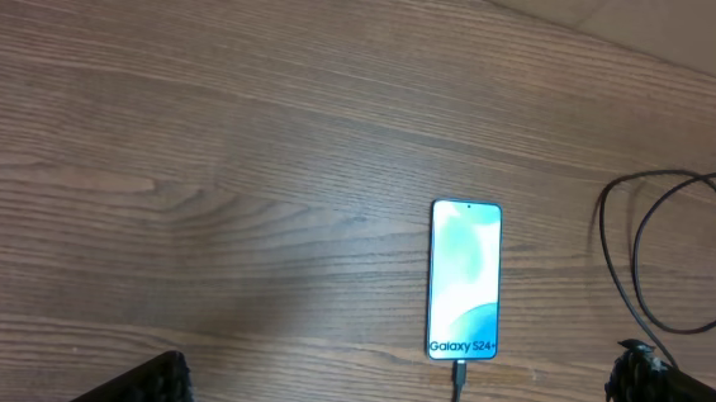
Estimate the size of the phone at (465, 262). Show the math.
Actual span ≈ 15.6 cm
Opposite edges: (461, 359), (468, 202)
Span in pixels = √((468 − 461)² + (359 − 202)²) = 157 px
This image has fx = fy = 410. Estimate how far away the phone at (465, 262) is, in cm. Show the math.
Distance = focal length × actual span ÷ span in pixels = 410 × 15.6 ÷ 157 = 40.7 cm
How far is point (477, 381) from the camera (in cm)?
41.9
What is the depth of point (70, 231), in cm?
33.2
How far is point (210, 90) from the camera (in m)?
0.37
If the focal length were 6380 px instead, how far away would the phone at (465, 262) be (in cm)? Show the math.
Distance = focal length × actual span ÷ span in pixels = 6380 × 15.6 ÷ 157 = 633.9 cm
